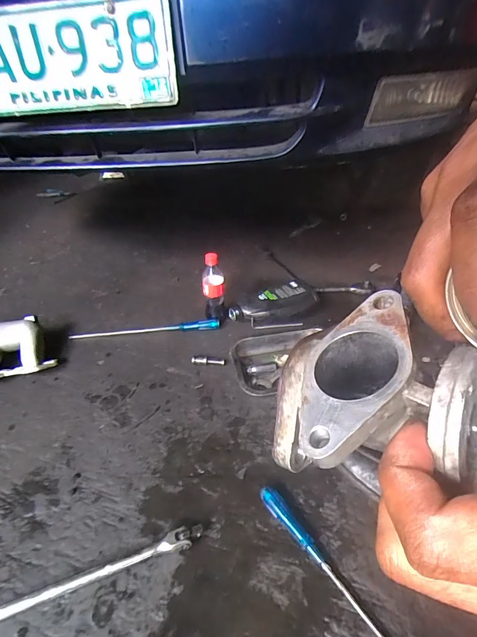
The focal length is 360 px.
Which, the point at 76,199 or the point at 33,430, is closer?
the point at 33,430

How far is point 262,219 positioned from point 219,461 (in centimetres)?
107.2

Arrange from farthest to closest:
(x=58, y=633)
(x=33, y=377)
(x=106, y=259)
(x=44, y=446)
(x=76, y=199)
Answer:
(x=76, y=199) → (x=106, y=259) → (x=33, y=377) → (x=44, y=446) → (x=58, y=633)

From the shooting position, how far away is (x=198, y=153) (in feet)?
2.186

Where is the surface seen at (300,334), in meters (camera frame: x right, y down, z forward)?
(0.150, 0.038, 0.867)

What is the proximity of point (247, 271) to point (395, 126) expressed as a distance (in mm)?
610

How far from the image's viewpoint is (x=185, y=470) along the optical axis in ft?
2.082

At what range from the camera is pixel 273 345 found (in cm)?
85.4

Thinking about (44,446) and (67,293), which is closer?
(44,446)

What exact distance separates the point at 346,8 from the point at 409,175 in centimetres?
71.6

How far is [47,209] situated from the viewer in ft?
5.532

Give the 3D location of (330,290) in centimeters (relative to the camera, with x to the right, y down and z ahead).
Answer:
(26.9, -8.3, 104.3)

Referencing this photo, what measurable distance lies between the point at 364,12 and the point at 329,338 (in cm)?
82.1

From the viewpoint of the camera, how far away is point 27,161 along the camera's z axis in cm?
71.9

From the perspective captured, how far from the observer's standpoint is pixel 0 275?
119.6 cm

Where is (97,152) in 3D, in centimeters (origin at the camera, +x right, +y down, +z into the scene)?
(-27.0, -31.7, 67.9)

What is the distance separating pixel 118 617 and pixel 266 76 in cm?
83.3

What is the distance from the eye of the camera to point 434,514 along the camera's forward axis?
11.3 cm

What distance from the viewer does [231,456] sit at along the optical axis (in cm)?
65.2

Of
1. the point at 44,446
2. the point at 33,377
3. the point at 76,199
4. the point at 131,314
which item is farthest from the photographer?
the point at 76,199

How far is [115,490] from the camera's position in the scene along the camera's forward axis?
0.610 metres

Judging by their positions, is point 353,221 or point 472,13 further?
point 353,221

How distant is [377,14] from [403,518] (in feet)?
2.994
